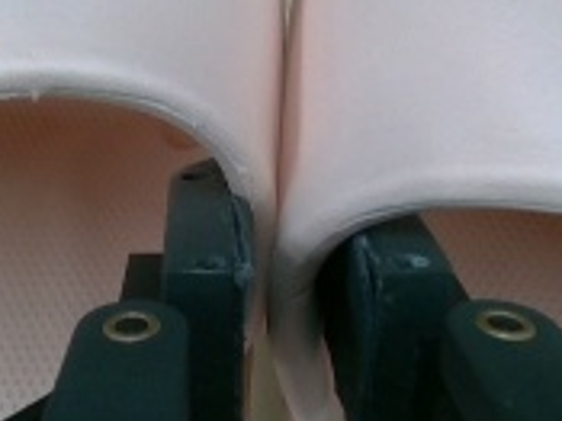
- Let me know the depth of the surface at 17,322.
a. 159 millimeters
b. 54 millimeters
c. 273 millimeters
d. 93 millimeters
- a. 159 millimeters
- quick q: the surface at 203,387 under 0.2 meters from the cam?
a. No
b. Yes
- b. Yes
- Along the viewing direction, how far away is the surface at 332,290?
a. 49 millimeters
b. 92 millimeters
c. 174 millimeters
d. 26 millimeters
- b. 92 millimeters
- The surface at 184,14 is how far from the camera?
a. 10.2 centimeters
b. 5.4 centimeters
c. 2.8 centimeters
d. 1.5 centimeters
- a. 10.2 centimeters
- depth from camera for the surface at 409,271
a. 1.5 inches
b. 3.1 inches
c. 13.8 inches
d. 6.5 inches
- b. 3.1 inches
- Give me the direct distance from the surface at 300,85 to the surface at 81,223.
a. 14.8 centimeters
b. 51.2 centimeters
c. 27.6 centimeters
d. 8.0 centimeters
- d. 8.0 centimeters
